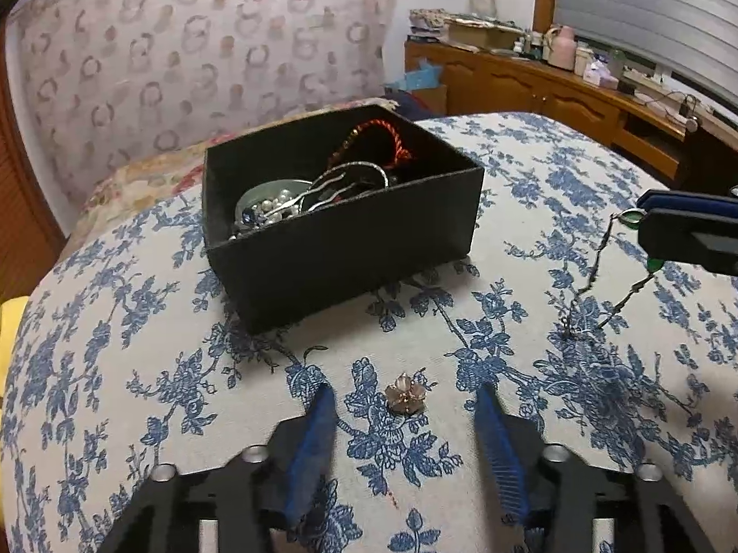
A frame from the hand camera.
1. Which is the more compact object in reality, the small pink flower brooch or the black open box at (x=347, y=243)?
the small pink flower brooch
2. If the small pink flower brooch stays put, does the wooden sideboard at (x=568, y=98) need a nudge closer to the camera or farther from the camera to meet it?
closer
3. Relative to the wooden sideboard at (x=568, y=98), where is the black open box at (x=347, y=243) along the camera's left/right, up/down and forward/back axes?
left by 699mm; down by 843mm; back by 914mm
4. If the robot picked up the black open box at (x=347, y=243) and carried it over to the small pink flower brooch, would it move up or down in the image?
down
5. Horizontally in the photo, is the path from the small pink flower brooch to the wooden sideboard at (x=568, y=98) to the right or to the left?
right
